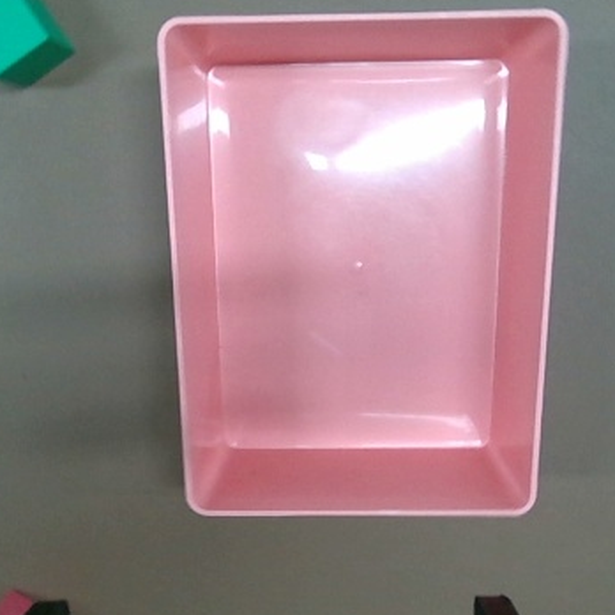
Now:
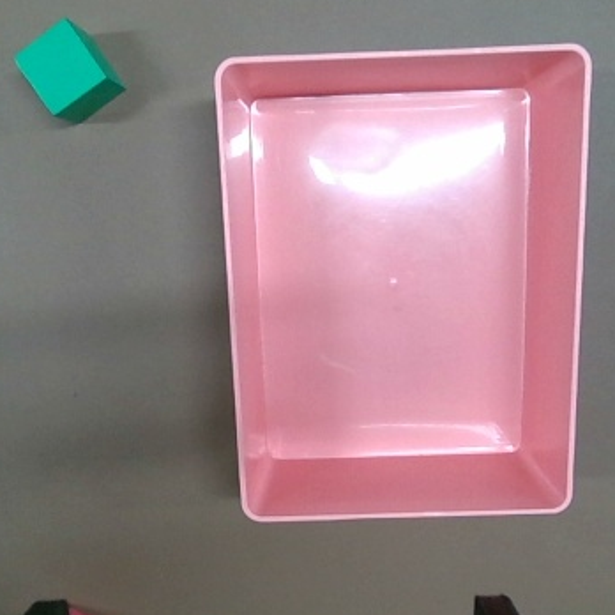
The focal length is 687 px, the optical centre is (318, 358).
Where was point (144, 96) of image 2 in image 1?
[95, 59]
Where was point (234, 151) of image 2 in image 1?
[187, 121]
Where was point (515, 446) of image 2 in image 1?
[483, 441]
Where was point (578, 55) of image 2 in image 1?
[553, 22]
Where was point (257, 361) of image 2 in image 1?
[211, 345]
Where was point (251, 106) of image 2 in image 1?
[208, 73]
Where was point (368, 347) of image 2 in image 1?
[330, 333]
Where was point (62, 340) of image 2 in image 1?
[10, 318]
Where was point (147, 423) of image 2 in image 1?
[99, 407]
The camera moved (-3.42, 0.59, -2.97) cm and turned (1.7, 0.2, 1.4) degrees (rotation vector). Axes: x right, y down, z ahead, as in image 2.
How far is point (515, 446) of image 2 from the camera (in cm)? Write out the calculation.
In image 1: (483, 441)
Lens distortion: small
Without the rotation = (483, 441) rotated by (-1.7, -0.2, -1.4) degrees = (483, 458)
Shift in x = 483 − 515 = -32 px
Pixels from centre = 483 − 318 = 165 px
Depth = (focal length × move right − pixels from centre × move ahead) / shift = (687 × (-3.42) − 165 × (-2.97)) / (-32) = (-2349.54 − (-490.05)) / (-32) = -1859.49 / (-32) = 58.1 cm
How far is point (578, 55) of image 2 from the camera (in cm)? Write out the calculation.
In image 1: (553, 22)
Lens distortion: small
Without the rotation = (553, 22) rotated by (-1.7, -0.2, -1.4) degrees = (539, 42)
Shift in x = 539 − 578 = -39 px
Pixels from centre = 539 − 318 = 221 px
Depth = (focal length × move right − pixels from centre × move ahead) / shift = (687 × (-3.42) − 221 × (-2.97)) / (-39) = (-2349.54 − (-656.37)) / (-39) = -1693.17 / (-39) = 43.4 cm
